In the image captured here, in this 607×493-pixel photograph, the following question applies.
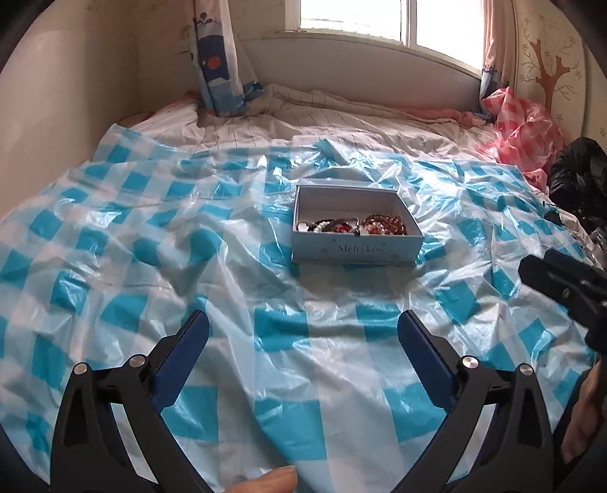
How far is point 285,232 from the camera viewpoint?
0.349m

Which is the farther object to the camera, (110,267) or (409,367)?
(110,267)

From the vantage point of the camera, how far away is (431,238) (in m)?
0.333

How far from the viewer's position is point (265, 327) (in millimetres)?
234

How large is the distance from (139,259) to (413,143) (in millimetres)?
857

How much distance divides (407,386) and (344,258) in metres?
0.180

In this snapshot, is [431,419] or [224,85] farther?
[224,85]

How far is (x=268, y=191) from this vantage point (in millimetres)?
462

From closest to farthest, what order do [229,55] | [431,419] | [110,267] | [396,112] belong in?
1. [431,419]
2. [110,267]
3. [229,55]
4. [396,112]

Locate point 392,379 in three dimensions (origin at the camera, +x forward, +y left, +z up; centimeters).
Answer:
(17.9, -8.4, -12.2)

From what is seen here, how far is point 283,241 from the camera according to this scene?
1.087ft

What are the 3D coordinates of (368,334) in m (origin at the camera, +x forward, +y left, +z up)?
(0.225, -0.070, -0.091)

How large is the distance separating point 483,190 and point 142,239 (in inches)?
30.55

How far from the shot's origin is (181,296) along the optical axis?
0.262m

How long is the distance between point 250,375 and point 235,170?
0.471 m

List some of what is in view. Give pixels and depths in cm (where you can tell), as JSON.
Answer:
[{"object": "jewelry", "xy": [351, 226]}, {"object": "box", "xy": [357, 250], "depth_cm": 29.7}]

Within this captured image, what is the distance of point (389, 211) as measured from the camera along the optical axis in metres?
0.406

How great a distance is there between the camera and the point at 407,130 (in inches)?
30.63
